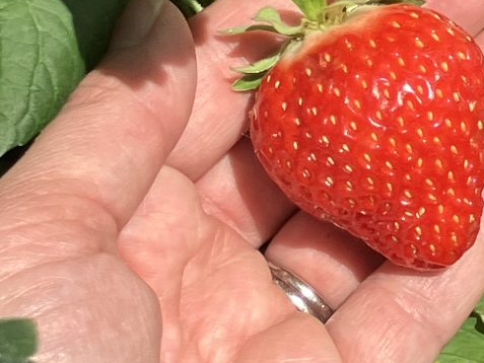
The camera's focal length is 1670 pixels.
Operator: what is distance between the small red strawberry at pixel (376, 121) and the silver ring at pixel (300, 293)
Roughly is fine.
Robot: Roughly 0.05m.
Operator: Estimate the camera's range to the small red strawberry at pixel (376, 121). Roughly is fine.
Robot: Close to 0.32m.
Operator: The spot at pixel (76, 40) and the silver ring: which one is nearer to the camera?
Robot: The spot at pixel (76, 40) is in front.
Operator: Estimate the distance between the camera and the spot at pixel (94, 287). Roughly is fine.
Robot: 0.29m.
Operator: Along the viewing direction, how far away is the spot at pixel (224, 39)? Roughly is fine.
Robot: Its depth is about 0.34m.
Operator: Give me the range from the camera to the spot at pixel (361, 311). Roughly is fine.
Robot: Estimated at 0.35m.
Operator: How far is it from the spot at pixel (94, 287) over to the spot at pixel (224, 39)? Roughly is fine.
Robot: Estimated: 0.07m.
